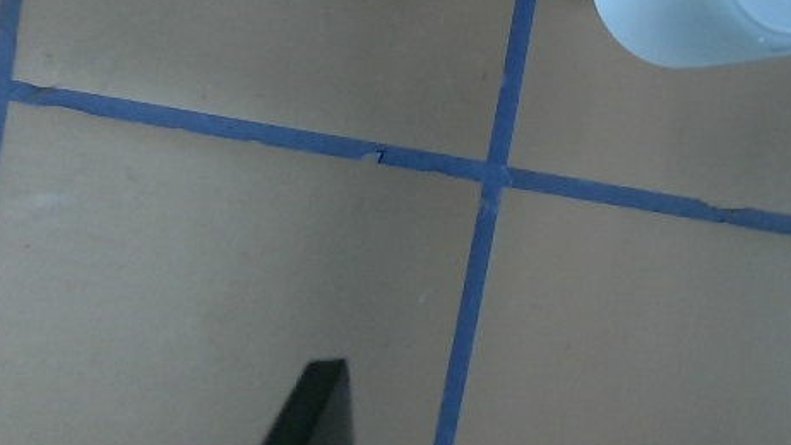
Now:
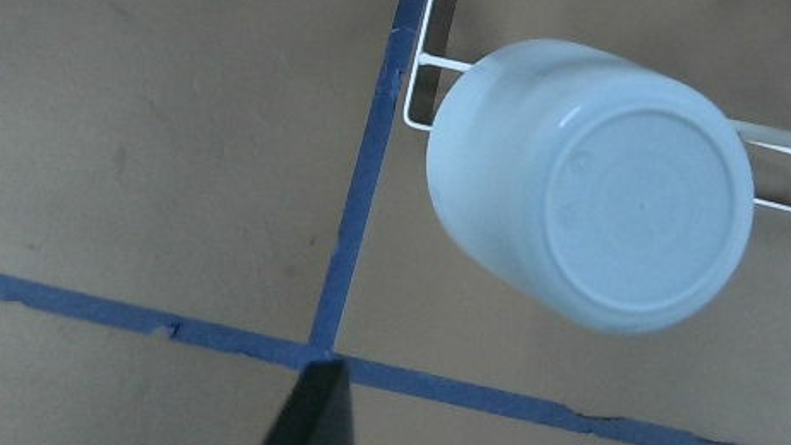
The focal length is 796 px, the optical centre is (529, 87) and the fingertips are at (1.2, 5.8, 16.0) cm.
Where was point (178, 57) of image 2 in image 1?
out of view
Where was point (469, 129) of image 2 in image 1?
out of view
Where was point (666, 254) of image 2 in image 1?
out of view
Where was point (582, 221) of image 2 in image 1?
out of view
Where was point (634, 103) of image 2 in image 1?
out of view
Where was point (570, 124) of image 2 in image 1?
out of view
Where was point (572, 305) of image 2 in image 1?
[748, 30]
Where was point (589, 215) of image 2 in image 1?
out of view
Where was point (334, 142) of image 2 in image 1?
out of view
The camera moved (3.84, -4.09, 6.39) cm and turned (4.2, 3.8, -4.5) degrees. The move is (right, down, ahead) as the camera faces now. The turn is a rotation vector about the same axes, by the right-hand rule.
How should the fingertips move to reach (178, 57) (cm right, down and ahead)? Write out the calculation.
Match in image 1: out of view, so can't triangulate
Depth ≈ 31.3 cm
Right of the camera = (x − centre x) × depth ÷ focal length = (178 − 529) × 31.3 ÷ 796 = -13.8 cm
Down from the camera = (y − centre y) × depth ÷ focal length = (57 − 87) × 31.3 ÷ 796 = -1.2 cm
Offset = (right, down, depth) − fingertips = (-13.8, -1.2, 31.3) − (1.2, 5.8, 16.0) = (-15.0, -7.0, 15.3) cm
Between the fingers? no
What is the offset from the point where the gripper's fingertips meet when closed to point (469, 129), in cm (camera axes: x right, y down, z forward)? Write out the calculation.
Match in image 1: out of view, so can't triangulate
Depth ≈ 20.8 cm
Right of the camera = (x − centre x) × depth ÷ focal length = (469 − 529) × 20.8 ÷ 796 = -1.6 cm
Down from the camera = (y − centre y) × depth ÷ focal length = (129 − 87) × 20.8 ÷ 796 = 1.1 cm
Offset = (right, down, depth) − fingertips = (-1.6, 1.1, 20.8) − (1.2, 5.8, 16.0) = (-2.8, -4.7, 4.8) cm
Between the fingers? no
